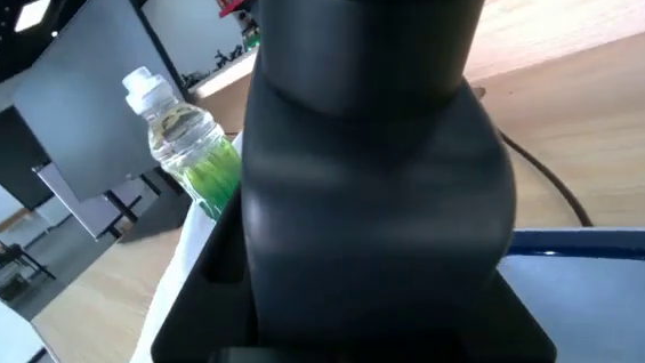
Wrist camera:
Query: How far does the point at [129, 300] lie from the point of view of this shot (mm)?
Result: 555 mm
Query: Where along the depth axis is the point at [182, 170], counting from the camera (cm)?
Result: 34.6 cm
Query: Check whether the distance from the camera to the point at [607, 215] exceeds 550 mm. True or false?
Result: false
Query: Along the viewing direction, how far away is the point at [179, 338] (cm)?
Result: 6.9 cm
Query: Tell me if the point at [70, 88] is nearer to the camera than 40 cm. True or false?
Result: false
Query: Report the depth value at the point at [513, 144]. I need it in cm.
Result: 35.0 cm
